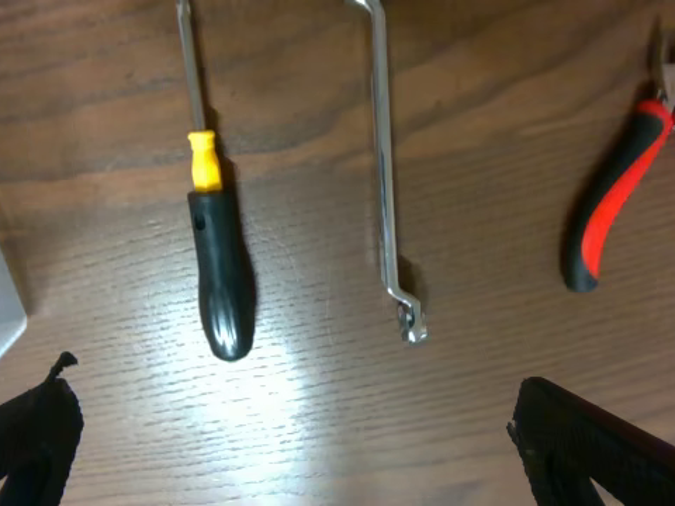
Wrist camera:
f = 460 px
Left of the end effector or right of it, where's the black-and-yellow screwdriver?
Options: right | left
Answer: left
left or right of the gripper, the metal wrench?
Options: left | right
Answer: right
How far forward must the end effector still travel before its fingertips come level with the metal wrench?
Options: 1.7 in | 0.4 in | 3.7 in | 0.8 in
Answer: 3.7 in
fingertips to the black-and-yellow screwdriver, forward component along the gripper's pointing direction only?
Options: 3.8 in | 1.8 in
Answer: 3.8 in
